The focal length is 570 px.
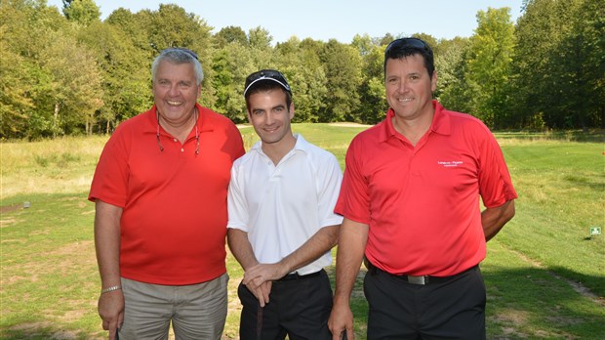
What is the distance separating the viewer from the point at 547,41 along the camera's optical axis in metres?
58.8

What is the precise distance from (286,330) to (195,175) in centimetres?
117

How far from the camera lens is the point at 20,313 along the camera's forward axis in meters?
7.61

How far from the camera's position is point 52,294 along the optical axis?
8547 millimetres

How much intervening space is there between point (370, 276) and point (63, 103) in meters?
52.3

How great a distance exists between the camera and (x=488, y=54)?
205 feet

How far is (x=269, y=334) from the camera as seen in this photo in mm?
3645

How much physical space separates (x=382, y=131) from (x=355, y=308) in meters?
4.15

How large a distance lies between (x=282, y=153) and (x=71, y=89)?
50728mm

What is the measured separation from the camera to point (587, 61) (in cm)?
4931

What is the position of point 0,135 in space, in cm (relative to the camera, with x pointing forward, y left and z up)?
(4641, 2445, 280)

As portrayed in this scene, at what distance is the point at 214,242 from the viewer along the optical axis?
3.89 meters

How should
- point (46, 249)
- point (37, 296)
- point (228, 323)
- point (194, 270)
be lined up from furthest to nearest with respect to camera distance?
1. point (46, 249)
2. point (37, 296)
3. point (228, 323)
4. point (194, 270)

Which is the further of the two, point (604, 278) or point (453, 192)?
point (604, 278)

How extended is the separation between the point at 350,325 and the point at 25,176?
23689 millimetres

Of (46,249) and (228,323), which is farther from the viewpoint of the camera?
(46,249)

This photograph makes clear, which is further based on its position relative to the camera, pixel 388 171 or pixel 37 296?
pixel 37 296

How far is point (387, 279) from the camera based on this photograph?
11.1ft

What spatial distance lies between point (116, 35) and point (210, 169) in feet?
203

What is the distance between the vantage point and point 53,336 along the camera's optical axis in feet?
22.0

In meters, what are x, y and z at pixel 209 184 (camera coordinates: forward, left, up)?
(3.82, 0.62, -0.09)

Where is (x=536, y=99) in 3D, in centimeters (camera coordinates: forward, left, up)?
(5519, -2250, 681)

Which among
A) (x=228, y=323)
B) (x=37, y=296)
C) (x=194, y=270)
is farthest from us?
(x=37, y=296)
